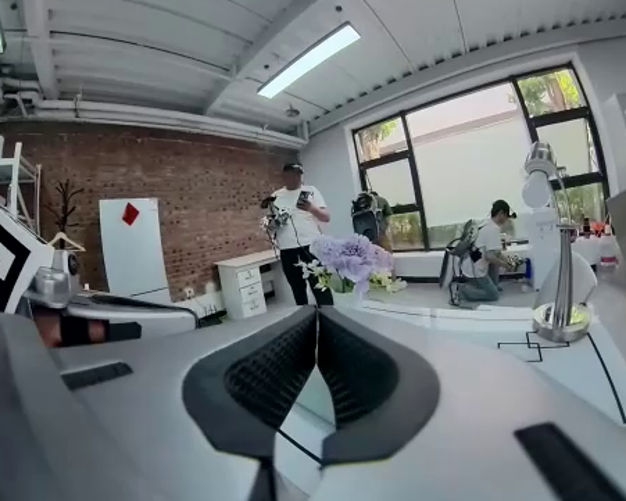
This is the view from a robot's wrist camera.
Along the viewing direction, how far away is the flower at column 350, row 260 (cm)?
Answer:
32.0
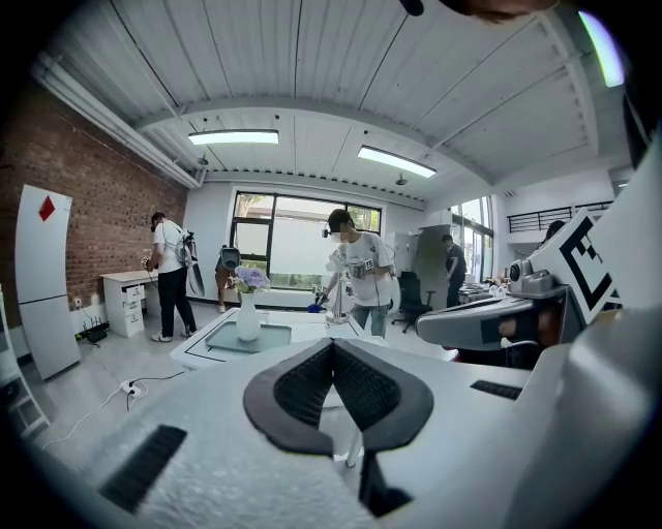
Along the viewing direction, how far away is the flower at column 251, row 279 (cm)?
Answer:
54.4
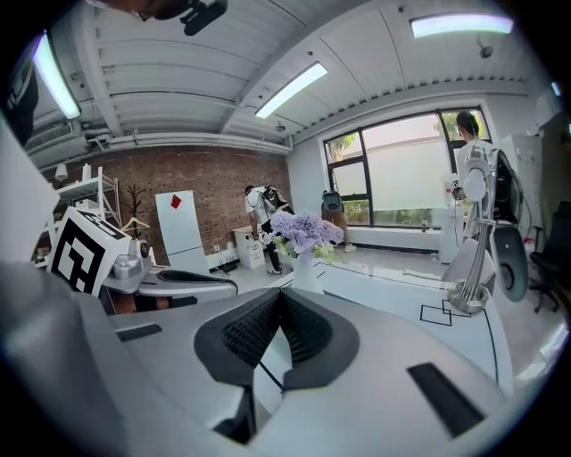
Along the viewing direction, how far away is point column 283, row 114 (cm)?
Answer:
219.8
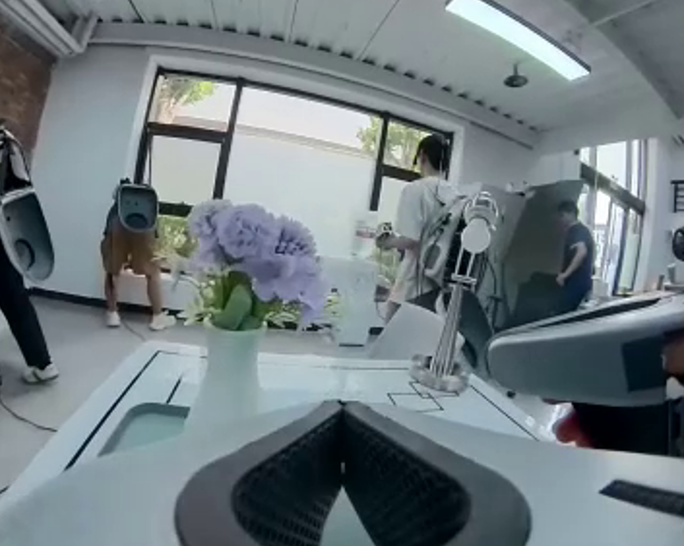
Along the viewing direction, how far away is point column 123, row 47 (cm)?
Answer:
200.0
